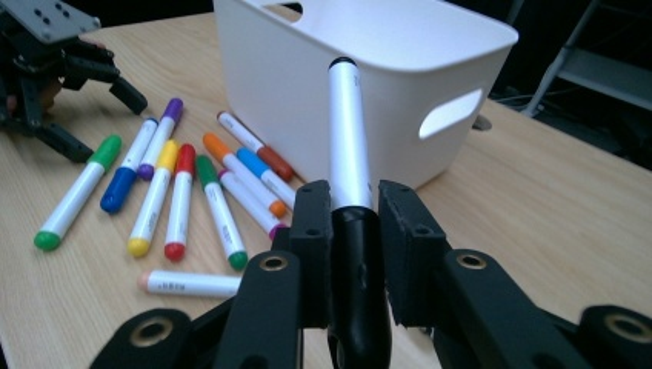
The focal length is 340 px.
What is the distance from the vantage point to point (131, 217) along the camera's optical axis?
28.0cm

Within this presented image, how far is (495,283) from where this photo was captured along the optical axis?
0.197 ft

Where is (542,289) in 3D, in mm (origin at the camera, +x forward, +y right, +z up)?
(268, 175, -85)

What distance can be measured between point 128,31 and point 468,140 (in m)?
0.571

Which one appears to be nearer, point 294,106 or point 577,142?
point 294,106

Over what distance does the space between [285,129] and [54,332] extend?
22.1cm

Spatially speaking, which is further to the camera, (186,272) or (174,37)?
(174,37)

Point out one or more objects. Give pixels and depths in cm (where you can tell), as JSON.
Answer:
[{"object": "black cap", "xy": [357, 254], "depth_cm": 8.9}, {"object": "bin", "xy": [362, 69]}]

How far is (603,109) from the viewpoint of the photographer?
176.7 centimetres

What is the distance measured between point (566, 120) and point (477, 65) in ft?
6.724

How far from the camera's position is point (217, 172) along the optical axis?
328 millimetres

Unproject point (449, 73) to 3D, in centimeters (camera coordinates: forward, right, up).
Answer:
(22.2, 8.3, 7.4)

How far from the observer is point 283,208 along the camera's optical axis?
0.292 metres

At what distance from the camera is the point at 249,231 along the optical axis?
0.924 feet

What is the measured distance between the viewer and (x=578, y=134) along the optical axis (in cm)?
175.2

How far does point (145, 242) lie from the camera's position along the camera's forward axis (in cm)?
25.0

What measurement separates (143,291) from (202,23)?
1.820ft

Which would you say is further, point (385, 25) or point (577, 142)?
point (577, 142)
